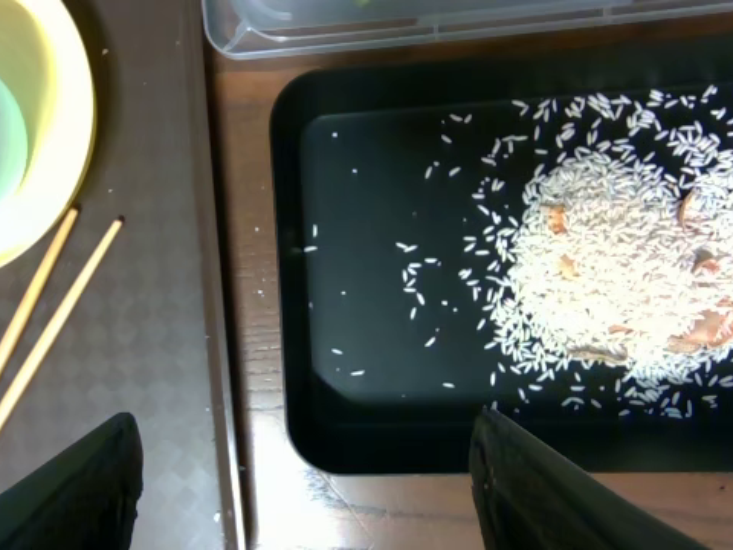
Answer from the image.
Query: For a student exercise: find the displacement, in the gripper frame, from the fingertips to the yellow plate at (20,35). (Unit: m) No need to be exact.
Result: 0.16m to the left, 0.08m up, 0.23m forward.
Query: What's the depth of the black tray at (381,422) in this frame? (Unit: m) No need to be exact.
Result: Approximately 0.27m.
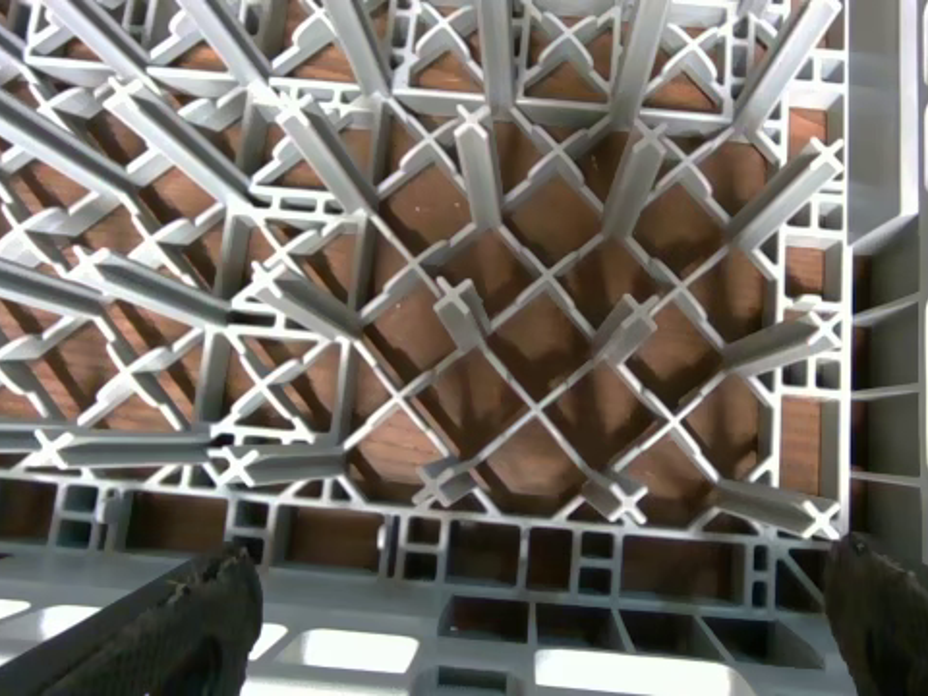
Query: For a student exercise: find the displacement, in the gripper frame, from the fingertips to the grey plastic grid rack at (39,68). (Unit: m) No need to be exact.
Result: 0.22m to the left, 0.06m up, 0.23m forward.
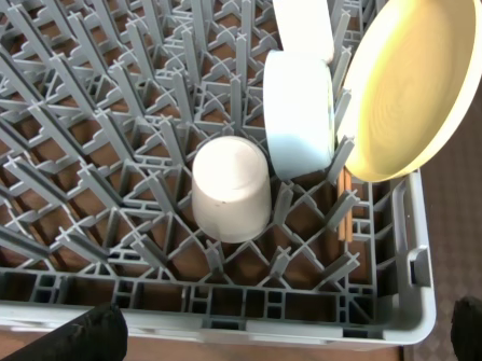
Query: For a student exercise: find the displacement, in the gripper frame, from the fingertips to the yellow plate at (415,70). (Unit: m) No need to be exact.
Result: 0.12m to the right, 0.03m up, 0.26m forward.
